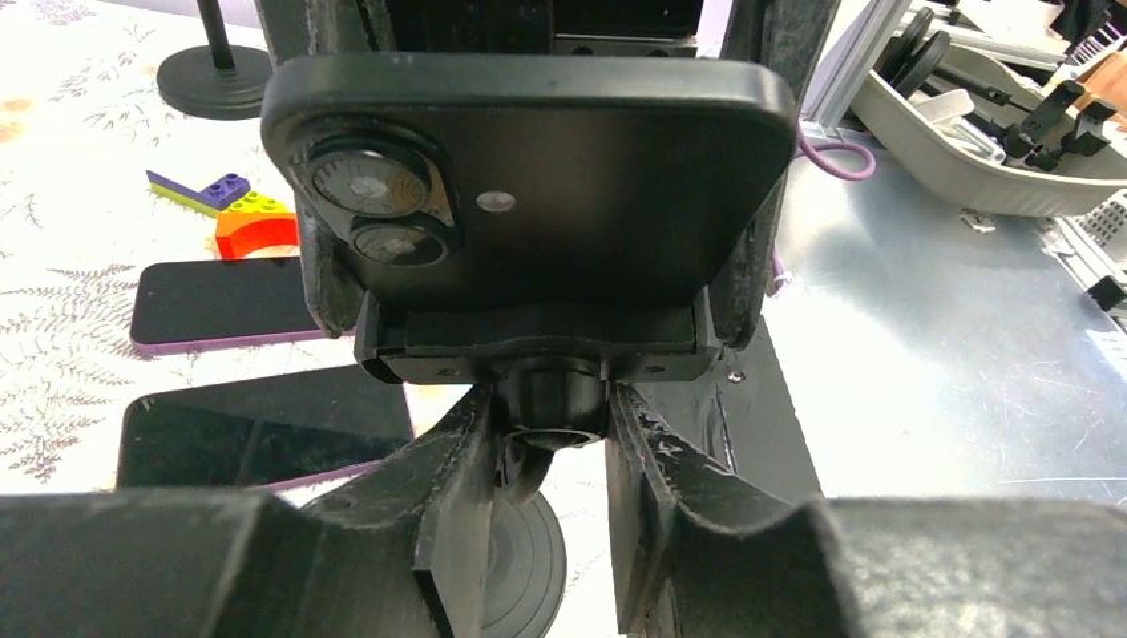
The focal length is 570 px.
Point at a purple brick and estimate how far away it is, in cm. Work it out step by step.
Position in the image: (229, 189)
Endpoints: (207, 204), (243, 178)
Apparent size = sqrt((243 - 207)^2 + (204 - 178)^2) = 44 px
Real size ≈ 3.2 cm
Depth = focal length * real size / apparent size = 570 * 3.2 / 44 = 41.5 cm
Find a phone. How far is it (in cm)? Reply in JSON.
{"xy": [213, 305], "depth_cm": 36.3}
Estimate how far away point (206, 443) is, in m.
0.305
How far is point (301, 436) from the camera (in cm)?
32.1
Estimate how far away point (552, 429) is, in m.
0.122
